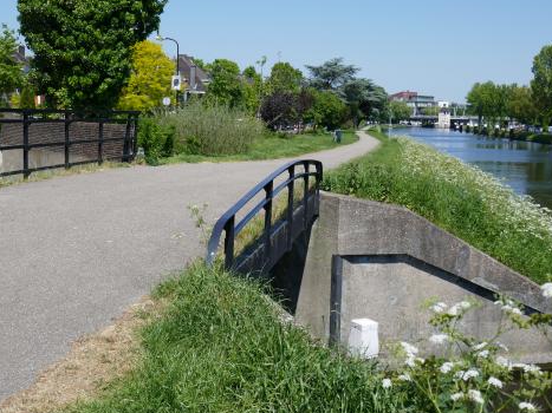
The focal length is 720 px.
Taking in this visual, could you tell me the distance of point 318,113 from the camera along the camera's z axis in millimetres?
60586

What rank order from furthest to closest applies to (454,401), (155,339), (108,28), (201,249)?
(108,28) > (201,249) > (155,339) > (454,401)

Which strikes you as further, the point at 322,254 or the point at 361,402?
the point at 322,254

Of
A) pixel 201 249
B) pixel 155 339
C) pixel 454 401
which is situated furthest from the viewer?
pixel 201 249

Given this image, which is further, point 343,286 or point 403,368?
point 343,286

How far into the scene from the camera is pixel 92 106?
31.5 metres

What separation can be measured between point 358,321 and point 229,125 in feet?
54.4

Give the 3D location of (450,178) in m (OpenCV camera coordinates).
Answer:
(4.38, -0.70, 18.32)

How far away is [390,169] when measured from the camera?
12288 mm

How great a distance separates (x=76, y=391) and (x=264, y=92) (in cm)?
5458

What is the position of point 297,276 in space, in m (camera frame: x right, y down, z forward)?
(0.31, 1.04, 10.78)

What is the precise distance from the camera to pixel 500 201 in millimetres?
16314

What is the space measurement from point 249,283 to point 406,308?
4348 millimetres

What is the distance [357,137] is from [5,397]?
176 ft

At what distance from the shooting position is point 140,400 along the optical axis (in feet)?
14.7

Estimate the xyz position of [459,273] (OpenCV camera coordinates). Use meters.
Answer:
(2.71, 0.99, 10.89)

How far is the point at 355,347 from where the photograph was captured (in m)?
6.95

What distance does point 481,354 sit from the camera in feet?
13.2

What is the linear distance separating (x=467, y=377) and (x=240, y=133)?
20.6m

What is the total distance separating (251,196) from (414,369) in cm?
344

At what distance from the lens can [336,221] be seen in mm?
10017

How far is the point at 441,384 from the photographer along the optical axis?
13.6ft

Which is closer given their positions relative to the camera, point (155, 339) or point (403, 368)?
point (403, 368)
